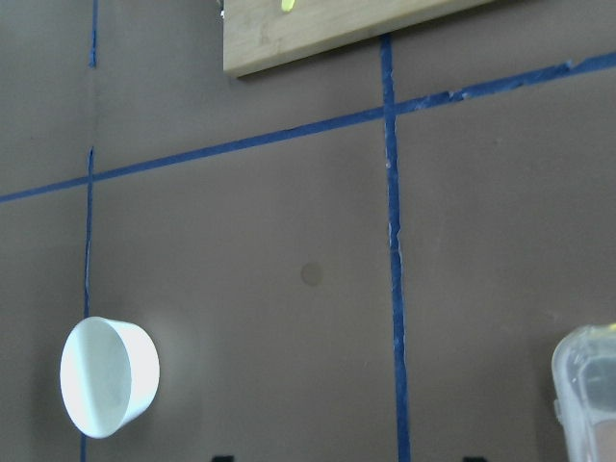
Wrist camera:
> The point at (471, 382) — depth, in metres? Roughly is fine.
0.32 m
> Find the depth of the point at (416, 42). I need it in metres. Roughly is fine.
0.36 m
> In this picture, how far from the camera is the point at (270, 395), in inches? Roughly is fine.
16 in
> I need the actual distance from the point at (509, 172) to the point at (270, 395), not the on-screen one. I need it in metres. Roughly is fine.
0.28 m
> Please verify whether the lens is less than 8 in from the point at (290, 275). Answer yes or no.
No
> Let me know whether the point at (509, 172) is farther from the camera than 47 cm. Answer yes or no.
No
